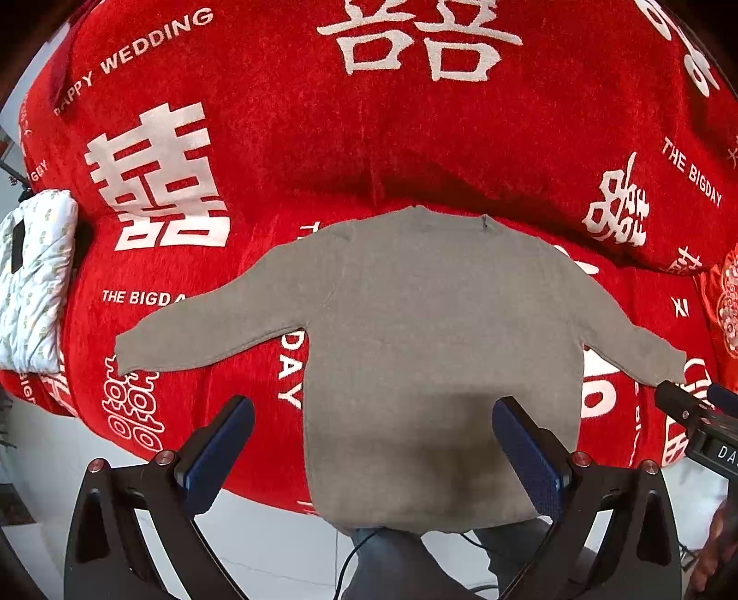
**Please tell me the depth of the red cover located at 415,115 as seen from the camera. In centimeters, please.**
30.1 cm.

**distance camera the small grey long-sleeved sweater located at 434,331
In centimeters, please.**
37.9 cm.

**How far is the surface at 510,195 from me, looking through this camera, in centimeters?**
38.7 cm.

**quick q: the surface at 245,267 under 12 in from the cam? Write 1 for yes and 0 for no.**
0

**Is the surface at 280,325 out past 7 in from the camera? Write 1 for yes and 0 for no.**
1

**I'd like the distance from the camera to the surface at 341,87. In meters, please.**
0.280 m.

